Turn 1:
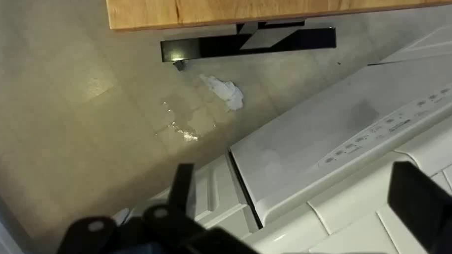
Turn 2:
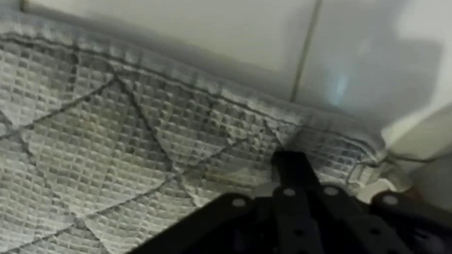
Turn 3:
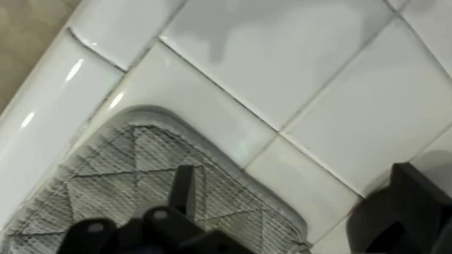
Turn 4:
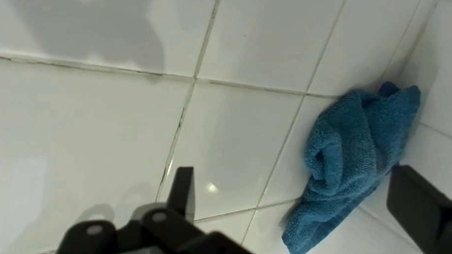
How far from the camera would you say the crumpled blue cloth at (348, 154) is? 0.32 m
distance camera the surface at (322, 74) 0.29 m
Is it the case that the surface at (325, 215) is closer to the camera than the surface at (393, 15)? no
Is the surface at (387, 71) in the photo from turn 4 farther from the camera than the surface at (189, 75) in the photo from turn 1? no
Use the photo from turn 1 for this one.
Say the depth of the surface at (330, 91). 1.42 m
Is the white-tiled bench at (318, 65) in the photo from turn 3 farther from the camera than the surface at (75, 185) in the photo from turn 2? yes
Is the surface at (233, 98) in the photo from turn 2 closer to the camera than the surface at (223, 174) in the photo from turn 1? yes
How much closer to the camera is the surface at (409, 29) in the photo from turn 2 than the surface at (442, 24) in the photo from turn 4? 0.18 m
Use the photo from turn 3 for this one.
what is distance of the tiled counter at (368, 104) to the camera 0.27 m
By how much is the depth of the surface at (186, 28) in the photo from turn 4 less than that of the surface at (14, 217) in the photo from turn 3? 0.08 m
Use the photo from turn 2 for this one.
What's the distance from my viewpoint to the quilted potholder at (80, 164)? 0.15 m
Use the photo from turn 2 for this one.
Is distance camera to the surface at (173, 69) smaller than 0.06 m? no
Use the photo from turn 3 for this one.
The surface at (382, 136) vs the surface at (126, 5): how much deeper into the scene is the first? 0.07 m
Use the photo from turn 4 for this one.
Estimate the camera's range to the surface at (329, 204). 0.36 m
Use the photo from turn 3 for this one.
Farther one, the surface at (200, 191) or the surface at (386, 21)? the surface at (200, 191)
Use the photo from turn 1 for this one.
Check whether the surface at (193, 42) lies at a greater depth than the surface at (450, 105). yes
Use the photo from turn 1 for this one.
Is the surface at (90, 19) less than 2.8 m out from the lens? yes
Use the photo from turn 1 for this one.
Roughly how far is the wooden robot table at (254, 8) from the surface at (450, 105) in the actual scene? 0.36 m
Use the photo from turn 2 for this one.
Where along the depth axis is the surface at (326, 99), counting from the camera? 0.17 m
